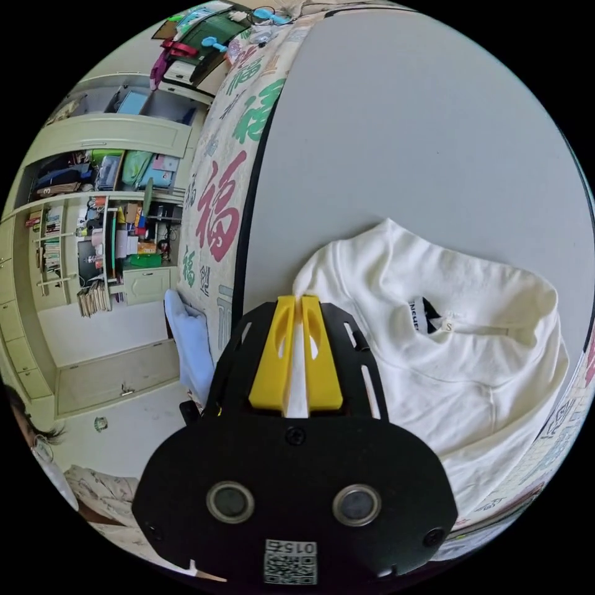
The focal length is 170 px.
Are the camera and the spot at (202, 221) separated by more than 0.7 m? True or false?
False
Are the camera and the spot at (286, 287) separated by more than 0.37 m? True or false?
False
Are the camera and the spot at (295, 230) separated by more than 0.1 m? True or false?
True
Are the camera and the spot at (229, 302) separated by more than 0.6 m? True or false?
False
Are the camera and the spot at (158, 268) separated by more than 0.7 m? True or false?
True
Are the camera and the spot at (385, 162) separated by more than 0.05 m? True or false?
True
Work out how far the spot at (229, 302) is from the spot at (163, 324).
2.758 m
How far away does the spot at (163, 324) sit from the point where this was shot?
2.201 m
